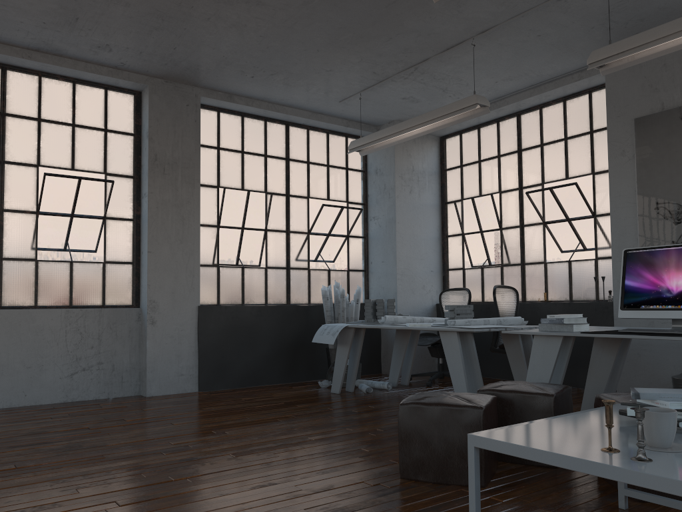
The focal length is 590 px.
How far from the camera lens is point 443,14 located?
15.9 ft

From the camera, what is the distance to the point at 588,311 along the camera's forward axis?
6.10 meters

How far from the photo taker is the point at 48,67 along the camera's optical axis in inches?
220

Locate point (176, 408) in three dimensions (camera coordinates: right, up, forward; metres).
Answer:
(-1.45, -1.20, 5.20)

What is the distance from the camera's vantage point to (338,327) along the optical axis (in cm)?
581

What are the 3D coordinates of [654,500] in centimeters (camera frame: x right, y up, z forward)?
(129, -94, 243)

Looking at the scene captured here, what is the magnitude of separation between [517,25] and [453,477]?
12.8 feet

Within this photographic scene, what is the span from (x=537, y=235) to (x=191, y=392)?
4.22 m

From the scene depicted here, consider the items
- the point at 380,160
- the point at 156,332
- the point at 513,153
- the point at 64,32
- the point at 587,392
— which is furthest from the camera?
the point at 380,160

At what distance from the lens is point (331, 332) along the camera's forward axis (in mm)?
5806

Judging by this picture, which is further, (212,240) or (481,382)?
(212,240)

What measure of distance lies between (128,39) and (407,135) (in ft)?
9.09

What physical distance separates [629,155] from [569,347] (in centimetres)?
256

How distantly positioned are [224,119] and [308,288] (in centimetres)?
225

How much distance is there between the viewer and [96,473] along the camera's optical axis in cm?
318

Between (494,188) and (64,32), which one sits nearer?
(64,32)

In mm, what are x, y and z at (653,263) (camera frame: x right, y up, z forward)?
(2037, 57, 3854)

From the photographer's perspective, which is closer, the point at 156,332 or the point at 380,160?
the point at 156,332

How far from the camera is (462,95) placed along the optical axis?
6.71 metres

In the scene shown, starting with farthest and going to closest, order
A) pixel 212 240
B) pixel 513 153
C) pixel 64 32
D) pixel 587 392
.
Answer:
pixel 513 153, pixel 212 240, pixel 64 32, pixel 587 392

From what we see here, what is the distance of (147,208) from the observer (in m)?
6.00

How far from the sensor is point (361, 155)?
6674 mm

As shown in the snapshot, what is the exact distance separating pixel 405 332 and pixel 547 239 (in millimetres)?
20430
